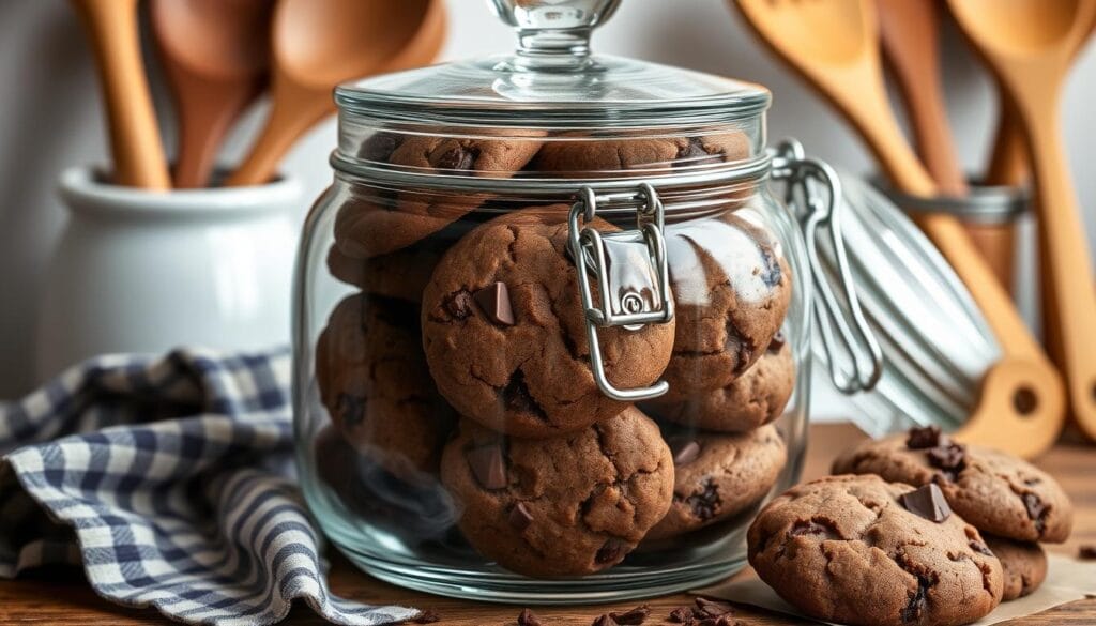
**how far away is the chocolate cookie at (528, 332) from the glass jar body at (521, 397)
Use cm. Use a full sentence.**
The straight-line distance between the glass jar body at (521, 397) and the chocolate cookie at (528, 332) is 1.9cm.

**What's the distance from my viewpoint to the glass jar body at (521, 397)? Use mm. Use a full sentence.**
The z-distance from the camera to the glass jar body at (521, 397) is 592mm.

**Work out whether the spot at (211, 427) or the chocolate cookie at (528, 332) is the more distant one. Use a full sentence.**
Given the spot at (211, 427) and the chocolate cookie at (528, 332), the farther one from the lens is the spot at (211, 427).

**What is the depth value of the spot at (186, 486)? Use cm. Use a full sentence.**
The distance from the camera to the spot at (186, 486) is 73.1cm.

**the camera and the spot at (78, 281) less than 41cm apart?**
No

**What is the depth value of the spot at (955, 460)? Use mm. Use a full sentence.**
Measured from the camera, the spot at (955, 460) is 648mm away.

